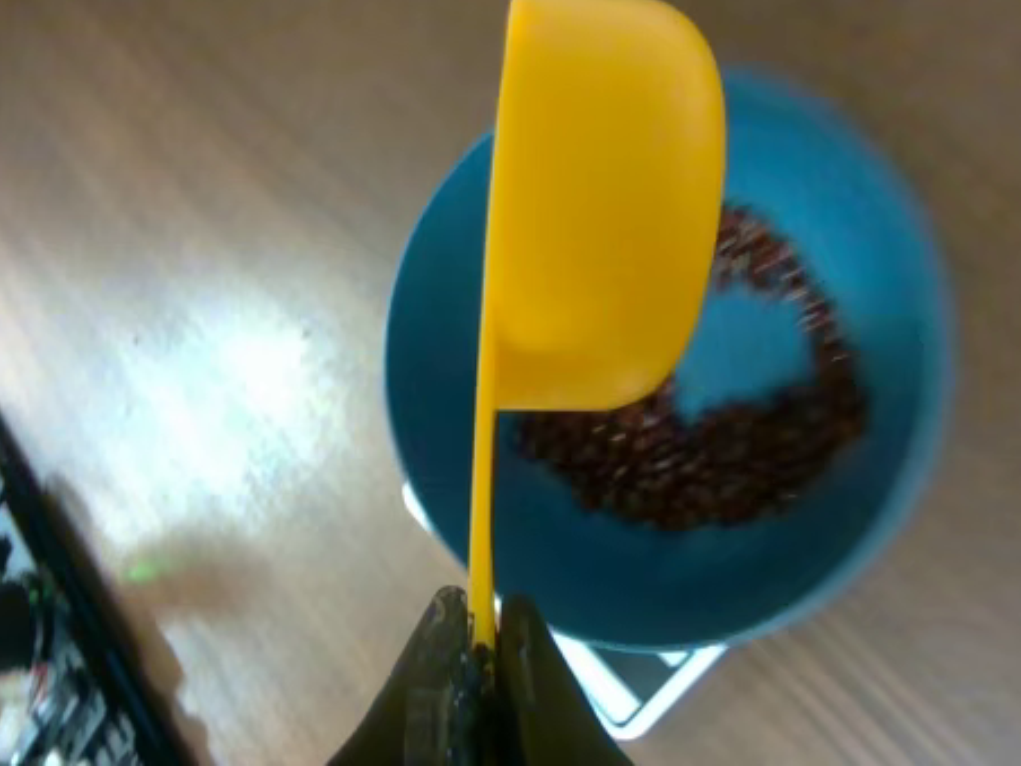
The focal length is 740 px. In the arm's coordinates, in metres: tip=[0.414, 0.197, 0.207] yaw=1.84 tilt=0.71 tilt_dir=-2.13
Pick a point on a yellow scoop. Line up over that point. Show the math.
Yellow scoop: at (606, 179)
Spot straight below the gripper: (759, 497)
Offset right in the image ≈ 0.010 m (measured parallel to the ground, though from here the point appears left of the landing spot)
Offset up in the image ≈ 0.062 m
Image right, in the arm's axes = (cos(yaw), sin(yaw)) = (cos(1.84), sin(1.84)) = (-0.266, 0.964)
Image up, in the arm's axes = (-sin(yaw), cos(yaw)) = (-0.964, -0.266)
Move = offset right × image right + offset up × image up = 0.010 × (-0.266, 0.964) + 0.062 × (-0.964, -0.266) = (-0.062, -0.007) m
New position = tip + move = (0.414, 0.197) + (-0.062, -0.007) = (0.352, 0.190) m
Distance to move = √((-0.062)² + (-0.007)²) = 0.062 m
Lined up already (within 0.02 m)? 0.062 ≥ 0.02, so no
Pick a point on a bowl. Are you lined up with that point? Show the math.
Bowl: at (638, 586)
Spot straight below the gripper: (759, 497)
Offset right in the image ≈ -0.031 m
Offset up in the image ≈ -0.028 m
Image right, in the arm's axes = (cos(yaw), sin(yaw)) = (cos(1.84), sin(1.84)) = (-0.266, 0.964)
Image up, in the arm's axes = (-sin(yaw), cos(yaw)) = (-0.964, -0.266)
Move = offset right × image right + offset up × image up = -0.031 × (-0.266, 0.964) + (-0.028) × (-0.964, -0.266) = (0.035, -0.022) m
New position = tip + move = (0.414, 0.197) + (0.035, -0.022) = (0.449, 0.175) m
Distance to move = √(0.035² + (-0.022)²) = 0.041 m
Lined up (within 0.02 m)? 0.041 ≥ 0.02, so no
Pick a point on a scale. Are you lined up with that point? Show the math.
Scale: at (638, 683)
Spot straight below the gripper: (759, 497)
Offset right in the image ≈ -0.052 m
Offset up in the image ≈ -0.079 m
Image right, in the arm's axes = (cos(yaw), sin(yaw)) = (cos(1.84), sin(1.84)) = (-0.266, 0.964)
Image up, in the arm's axes = (-sin(yaw), cos(yaw)) = (-0.964, -0.266)
Move = offset right × image right + offset up × image up = -0.052 × (-0.266, 0.964) + (-0.079) × (-0.964, -0.266) = (0.090, -0.029) m
New position = tip + move = (0.414, 0.197) + (0.090, -0.029) = (0.504, 0.168) m
Distance to move = √(0.090² + (-0.029)²) = 0.095 m
Lined up (within 0.02 m)? 0.095 ≥ 0.02, so no
